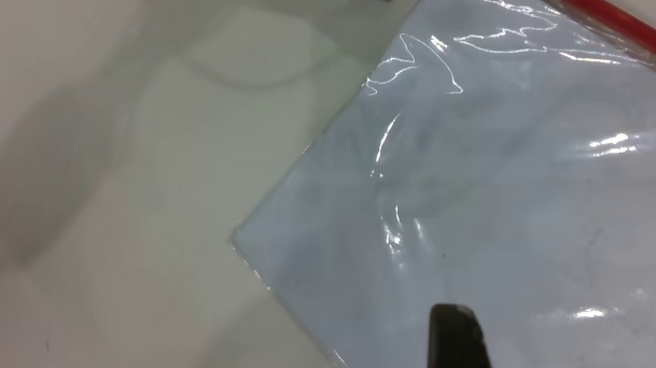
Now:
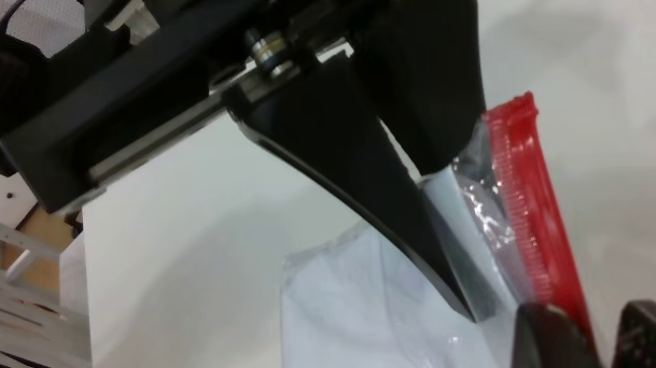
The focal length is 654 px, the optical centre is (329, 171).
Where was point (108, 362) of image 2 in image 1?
out of view
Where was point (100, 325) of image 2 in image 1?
out of view
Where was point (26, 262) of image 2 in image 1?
out of view
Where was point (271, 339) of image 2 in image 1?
[137, 229]
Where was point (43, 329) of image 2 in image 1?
out of view
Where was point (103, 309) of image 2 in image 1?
out of view
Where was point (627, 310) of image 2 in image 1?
on the gripper
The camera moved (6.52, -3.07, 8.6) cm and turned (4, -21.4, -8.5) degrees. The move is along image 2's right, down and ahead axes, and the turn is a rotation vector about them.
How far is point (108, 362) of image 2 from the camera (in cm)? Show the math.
Match in image 1: out of view, so can't triangulate
Depth ≈ 46.7 cm
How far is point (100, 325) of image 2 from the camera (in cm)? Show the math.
Match in image 1: out of view, so can't triangulate
Depth ≈ 50.0 cm
